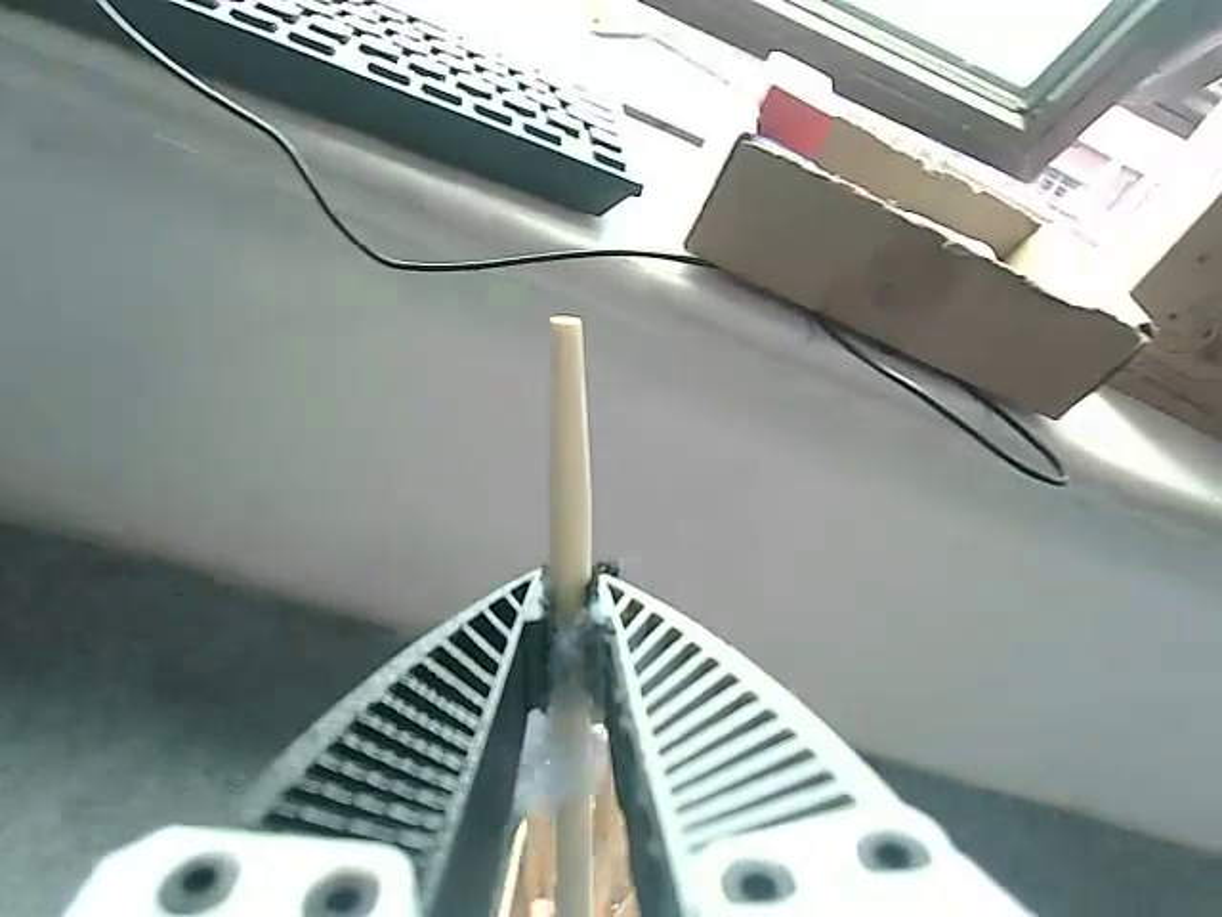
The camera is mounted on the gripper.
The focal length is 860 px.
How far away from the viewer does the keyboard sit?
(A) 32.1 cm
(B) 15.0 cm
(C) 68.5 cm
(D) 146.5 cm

A

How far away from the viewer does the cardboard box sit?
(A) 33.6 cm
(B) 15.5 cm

A

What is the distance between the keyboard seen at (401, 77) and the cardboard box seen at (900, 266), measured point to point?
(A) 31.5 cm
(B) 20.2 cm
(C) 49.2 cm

B

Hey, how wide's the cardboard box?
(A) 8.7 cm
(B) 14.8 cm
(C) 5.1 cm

C

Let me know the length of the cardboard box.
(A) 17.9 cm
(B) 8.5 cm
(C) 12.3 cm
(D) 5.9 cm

A

